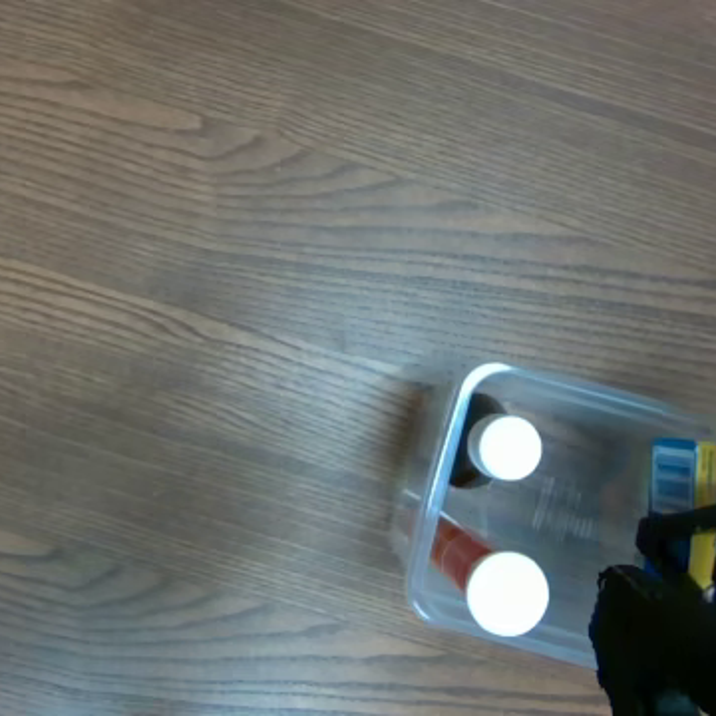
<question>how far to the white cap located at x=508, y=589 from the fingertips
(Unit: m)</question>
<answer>~0.203 m</answer>
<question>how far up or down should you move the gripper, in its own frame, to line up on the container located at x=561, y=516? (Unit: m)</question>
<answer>0.199 m down</answer>
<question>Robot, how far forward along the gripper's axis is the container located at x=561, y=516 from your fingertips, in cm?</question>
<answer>~25.6 cm</answer>
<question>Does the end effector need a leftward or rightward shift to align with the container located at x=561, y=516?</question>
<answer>Right</answer>
